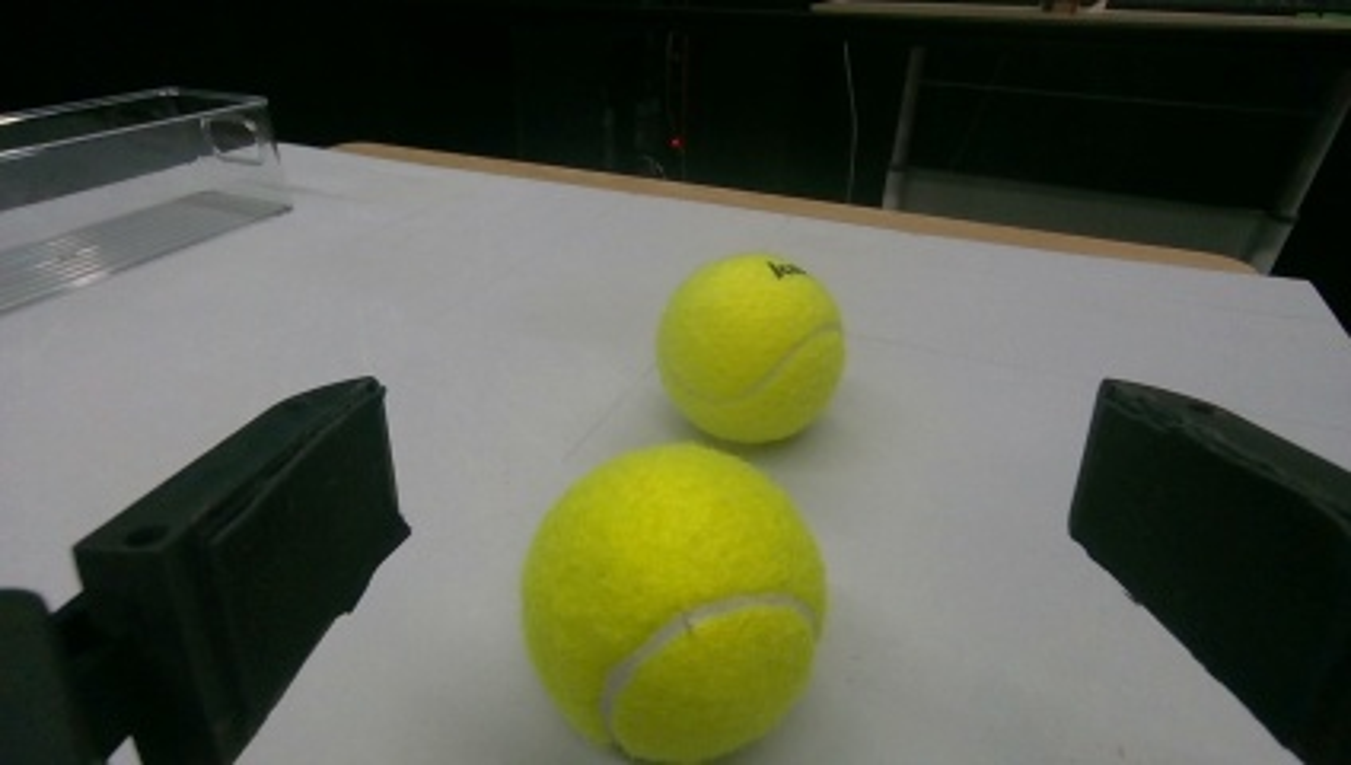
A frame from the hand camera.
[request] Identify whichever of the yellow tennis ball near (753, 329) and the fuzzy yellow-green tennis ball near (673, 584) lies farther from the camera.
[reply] yellow tennis ball
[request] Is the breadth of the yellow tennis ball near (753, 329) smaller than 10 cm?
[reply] yes
